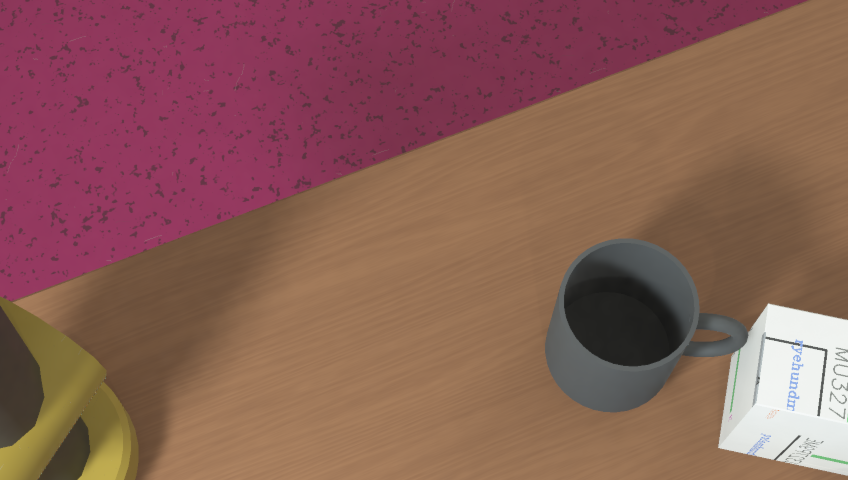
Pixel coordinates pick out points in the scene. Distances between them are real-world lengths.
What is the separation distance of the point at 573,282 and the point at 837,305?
18.8cm

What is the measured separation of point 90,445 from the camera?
874mm

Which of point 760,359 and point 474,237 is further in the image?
point 474,237

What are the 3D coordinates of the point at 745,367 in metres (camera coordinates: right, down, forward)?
(0.194, 0.077, 0.872)

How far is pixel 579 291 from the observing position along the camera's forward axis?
0.929 m

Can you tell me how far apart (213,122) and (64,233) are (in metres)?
0.240

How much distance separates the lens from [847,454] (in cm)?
86.5

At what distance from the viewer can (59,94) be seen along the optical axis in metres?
1.913

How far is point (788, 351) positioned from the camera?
32.57 inches

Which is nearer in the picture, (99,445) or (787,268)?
(99,445)

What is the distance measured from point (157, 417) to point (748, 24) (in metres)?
0.492

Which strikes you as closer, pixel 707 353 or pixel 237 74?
pixel 707 353

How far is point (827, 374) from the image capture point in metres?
0.822

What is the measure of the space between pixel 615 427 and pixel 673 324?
7.5cm

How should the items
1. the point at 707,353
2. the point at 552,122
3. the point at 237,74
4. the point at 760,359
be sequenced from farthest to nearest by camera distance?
1. the point at 237,74
2. the point at 552,122
3. the point at 707,353
4. the point at 760,359

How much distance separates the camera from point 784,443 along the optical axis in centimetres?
87.3

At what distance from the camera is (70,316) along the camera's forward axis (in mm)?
941

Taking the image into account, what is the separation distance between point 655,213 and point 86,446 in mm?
399

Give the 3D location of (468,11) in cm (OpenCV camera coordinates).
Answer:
(6.0, -31.0, 196.5)

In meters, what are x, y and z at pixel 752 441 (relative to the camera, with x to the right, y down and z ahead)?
(0.200, 0.123, 0.883)

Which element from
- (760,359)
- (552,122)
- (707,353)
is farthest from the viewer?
(552,122)

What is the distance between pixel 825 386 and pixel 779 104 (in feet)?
0.839

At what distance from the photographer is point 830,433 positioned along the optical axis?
835 mm
